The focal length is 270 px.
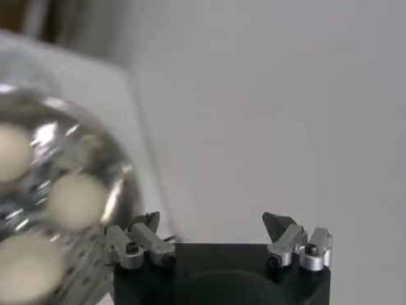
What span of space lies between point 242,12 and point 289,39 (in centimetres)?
14.9

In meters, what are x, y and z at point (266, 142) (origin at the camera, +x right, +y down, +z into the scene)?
(0.113, -0.019, 0.489)

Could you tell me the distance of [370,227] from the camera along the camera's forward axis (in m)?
0.347

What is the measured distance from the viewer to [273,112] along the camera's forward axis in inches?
18.86

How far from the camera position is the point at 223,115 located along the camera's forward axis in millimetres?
576

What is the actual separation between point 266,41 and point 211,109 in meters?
0.175

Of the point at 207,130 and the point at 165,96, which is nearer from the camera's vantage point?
the point at 207,130

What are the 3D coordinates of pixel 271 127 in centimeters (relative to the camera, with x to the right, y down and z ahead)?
(12.1, -4.5, 48.1)

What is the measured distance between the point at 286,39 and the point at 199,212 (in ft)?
1.255

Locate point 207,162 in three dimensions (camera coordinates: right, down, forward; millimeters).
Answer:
(9, 21, 598)

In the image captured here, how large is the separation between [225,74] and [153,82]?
0.831 ft

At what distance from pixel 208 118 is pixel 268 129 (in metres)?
0.160

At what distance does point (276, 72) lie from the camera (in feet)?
1.583

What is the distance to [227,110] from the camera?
22.44 inches

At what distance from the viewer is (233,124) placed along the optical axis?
0.557 meters

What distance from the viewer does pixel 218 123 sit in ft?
1.916

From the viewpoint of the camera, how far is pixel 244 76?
542 millimetres

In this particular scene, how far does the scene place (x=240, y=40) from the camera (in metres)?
0.556

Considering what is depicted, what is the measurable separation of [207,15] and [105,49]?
428 mm
